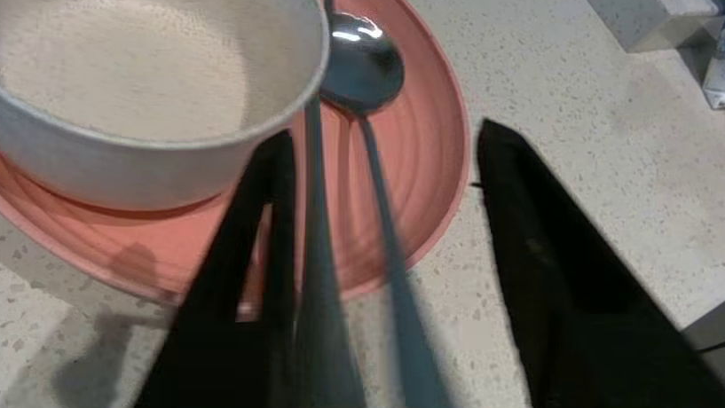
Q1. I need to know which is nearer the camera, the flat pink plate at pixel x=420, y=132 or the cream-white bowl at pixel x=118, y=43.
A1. the cream-white bowl

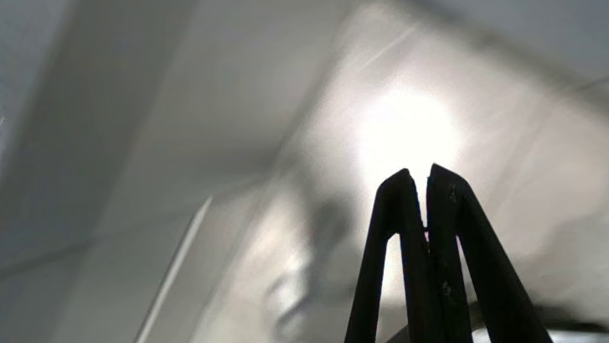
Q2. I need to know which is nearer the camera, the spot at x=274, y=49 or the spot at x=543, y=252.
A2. the spot at x=274, y=49

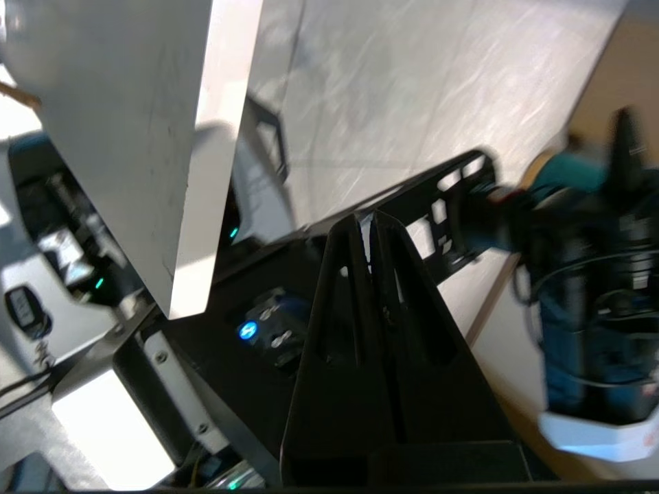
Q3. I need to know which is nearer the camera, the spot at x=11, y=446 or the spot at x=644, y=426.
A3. the spot at x=11, y=446

